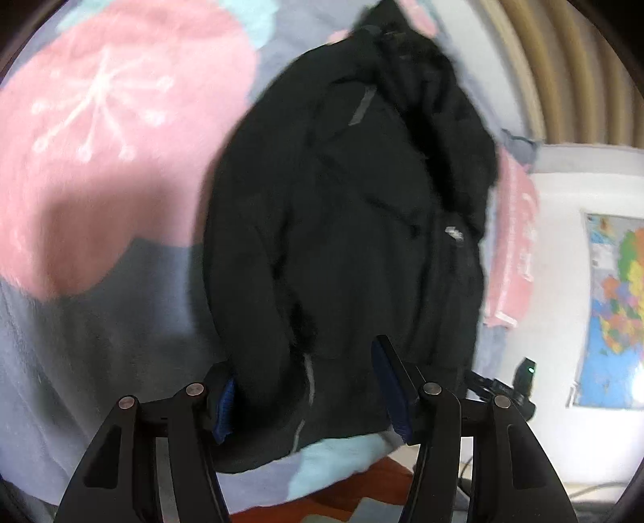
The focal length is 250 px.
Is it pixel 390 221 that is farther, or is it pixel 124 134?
pixel 390 221

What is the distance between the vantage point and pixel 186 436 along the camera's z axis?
50 millimetres

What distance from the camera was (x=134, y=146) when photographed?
0.086m

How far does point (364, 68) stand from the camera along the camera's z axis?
0.603 ft

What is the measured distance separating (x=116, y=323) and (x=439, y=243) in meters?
0.326

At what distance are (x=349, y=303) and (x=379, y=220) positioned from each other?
0.076 metres

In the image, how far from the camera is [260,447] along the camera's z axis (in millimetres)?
84

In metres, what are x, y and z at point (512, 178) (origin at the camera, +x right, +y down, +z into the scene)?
(0.710, -0.346, 0.658)

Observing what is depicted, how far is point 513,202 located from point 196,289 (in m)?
0.951

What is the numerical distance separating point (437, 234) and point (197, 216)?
0.275m

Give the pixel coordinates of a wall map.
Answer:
(616, 306)

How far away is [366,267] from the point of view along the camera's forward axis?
18.7 cm

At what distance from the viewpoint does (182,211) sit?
108mm

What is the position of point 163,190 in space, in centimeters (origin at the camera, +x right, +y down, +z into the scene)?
(-7.5, -4.0, 10.0)

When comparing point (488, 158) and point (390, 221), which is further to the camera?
point (488, 158)

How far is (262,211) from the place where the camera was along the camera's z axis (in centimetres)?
12.5

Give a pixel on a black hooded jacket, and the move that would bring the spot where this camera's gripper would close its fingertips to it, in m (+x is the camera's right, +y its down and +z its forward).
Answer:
(346,241), offset (0.021, -0.057, 0.045)

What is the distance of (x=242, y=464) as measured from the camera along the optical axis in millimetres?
82

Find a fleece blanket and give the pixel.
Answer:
(101, 161)
